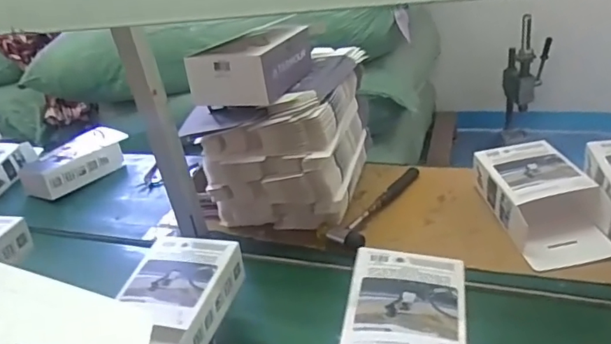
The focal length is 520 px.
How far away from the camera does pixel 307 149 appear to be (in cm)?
88.2

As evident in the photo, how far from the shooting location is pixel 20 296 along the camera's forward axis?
0.33m

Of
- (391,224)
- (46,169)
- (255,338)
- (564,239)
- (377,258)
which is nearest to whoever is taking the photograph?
(377,258)

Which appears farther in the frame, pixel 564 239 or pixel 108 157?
pixel 108 157

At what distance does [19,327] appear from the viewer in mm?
332

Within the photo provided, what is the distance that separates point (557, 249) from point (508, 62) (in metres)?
1.98

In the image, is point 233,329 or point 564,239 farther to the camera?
point 564,239

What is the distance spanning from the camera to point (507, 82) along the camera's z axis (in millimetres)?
2649

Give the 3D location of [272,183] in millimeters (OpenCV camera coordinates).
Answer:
(-58, 20, 913)

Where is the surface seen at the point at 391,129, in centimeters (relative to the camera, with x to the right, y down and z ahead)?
(31.0, -15.2, 187.5)

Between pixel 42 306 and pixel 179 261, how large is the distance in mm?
410

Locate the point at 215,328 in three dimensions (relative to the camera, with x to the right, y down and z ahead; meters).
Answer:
(-0.123, 0.214, 0.710)

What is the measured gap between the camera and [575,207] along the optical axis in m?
0.84

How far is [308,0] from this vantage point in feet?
2.15

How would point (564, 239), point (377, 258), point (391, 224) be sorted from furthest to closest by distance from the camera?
point (391, 224), point (564, 239), point (377, 258)

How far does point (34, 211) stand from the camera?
4.127 ft

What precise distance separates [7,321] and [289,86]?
0.67 metres

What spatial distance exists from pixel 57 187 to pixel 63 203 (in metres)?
0.04

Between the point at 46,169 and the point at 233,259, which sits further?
the point at 46,169

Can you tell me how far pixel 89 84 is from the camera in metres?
2.25

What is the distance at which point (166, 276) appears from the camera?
0.72m

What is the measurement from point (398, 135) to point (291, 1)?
4.640 feet

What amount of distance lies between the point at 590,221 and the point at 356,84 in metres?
0.50
